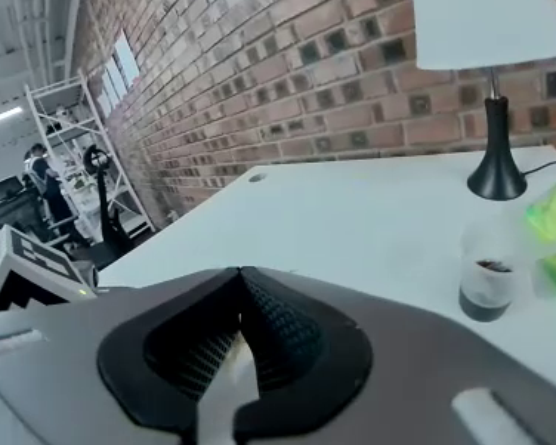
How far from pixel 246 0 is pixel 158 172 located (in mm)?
1249

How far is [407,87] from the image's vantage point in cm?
37.6

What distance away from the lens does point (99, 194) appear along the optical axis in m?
0.976

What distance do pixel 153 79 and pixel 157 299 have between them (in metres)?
1.144

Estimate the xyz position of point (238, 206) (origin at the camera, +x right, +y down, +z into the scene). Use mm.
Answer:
(-93, -37, 533)

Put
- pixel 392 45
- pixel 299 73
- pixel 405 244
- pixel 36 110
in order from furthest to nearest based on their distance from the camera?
pixel 36 110
pixel 299 73
pixel 392 45
pixel 405 244

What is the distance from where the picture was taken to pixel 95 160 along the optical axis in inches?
40.80

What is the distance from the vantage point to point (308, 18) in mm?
368

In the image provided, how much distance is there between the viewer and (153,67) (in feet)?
2.463

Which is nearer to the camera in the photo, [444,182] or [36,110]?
[444,182]

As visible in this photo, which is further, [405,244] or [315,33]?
[315,33]

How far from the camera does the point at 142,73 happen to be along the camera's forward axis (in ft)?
2.698

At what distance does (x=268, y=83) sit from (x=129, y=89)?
41.61 inches

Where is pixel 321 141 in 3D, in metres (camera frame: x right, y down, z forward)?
(0.121, -0.210, 0.568)

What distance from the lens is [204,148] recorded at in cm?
88.3

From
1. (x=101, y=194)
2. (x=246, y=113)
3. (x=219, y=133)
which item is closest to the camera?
(x=246, y=113)

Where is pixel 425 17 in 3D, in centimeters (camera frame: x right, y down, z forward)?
(18.9, -22.0, 17.2)

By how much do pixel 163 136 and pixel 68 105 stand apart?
6.327 ft

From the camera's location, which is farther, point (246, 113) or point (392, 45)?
point (246, 113)

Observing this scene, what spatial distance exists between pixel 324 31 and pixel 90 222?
251.9 cm

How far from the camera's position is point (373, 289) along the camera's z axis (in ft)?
0.824

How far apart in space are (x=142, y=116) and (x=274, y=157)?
96.4 cm

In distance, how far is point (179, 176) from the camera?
1.191m
